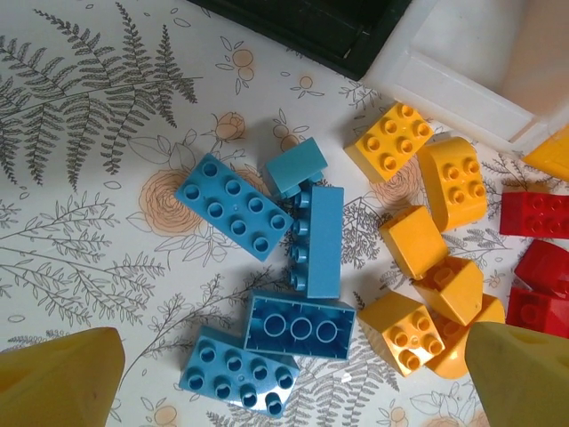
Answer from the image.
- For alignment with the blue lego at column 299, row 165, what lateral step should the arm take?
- right 0.4 cm
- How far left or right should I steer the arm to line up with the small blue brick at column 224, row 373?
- left 3.8 cm
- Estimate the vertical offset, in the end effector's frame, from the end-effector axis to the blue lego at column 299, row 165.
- up 1.2 cm
